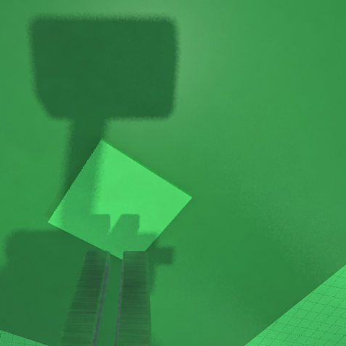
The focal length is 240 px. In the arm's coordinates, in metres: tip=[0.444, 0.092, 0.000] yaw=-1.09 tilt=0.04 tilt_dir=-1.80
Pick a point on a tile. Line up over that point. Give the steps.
Tile: pixel (118, 203)
Going straight down, the gripper lands at: (120, 209)
Offset right in the image ≈ -0.002 m
Offset up in the image ≈ 0.005 m
Image right, in the arm's axes = (cos(yaw), sin(yaw)) = (cos(-1.09), sin(-1.09)) = (0.462, -0.887)
Image up, in the arm's axes = (-sin(yaw), cos(yaw)) = (0.887, 0.462)
Move = offset right * image right + offset up * image up = -0.002 * (0.462, -0.887) + 0.005 * (0.887, 0.462) = (0.004, 0.004) m
Target = tip + move = (0.444, 0.092) + (0.004, 0.004) = (0.448, 0.096) m
Distance to move = sqrt(0.004^2 + 0.004^2) = 0.006 m
Lined up before the move (within 0.02 m)? 0.006 < 0.02, so yes
